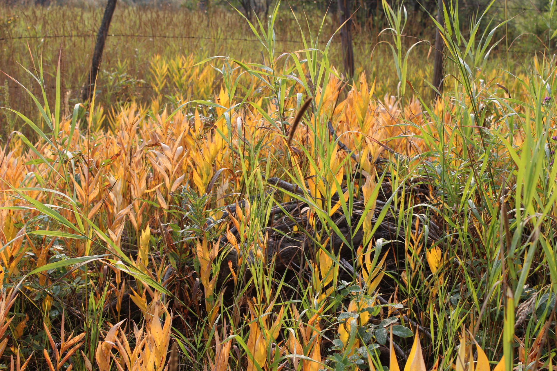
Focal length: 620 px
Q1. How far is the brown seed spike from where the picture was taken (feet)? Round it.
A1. Around 6 ft.

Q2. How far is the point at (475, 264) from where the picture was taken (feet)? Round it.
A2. Around 9 ft.

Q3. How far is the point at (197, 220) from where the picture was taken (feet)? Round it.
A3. Around 9 ft.

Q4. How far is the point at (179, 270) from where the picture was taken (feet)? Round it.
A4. Around 9 ft.

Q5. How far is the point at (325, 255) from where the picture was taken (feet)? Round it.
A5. Around 8 ft.

